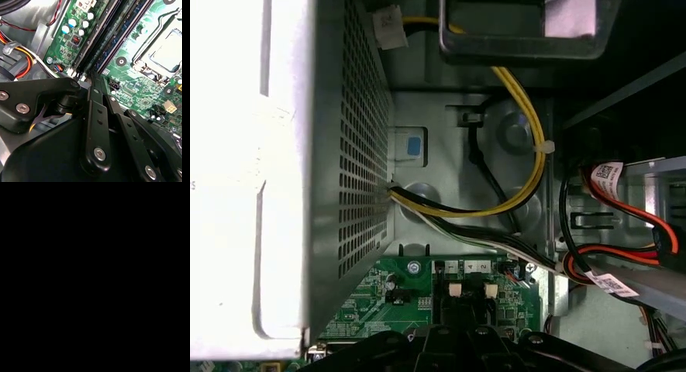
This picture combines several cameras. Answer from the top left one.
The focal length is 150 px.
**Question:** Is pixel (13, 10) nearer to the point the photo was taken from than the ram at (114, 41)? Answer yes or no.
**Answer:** Yes

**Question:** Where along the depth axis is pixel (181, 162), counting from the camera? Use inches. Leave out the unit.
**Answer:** 3.6

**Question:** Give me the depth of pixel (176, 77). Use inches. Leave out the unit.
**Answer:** 7.2

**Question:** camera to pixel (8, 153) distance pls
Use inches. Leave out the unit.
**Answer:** 2.5

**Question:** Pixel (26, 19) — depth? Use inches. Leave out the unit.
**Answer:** 6.7

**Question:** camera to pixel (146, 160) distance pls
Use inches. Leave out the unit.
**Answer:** 2.9

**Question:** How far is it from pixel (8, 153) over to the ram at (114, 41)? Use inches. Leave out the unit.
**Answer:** 5.5

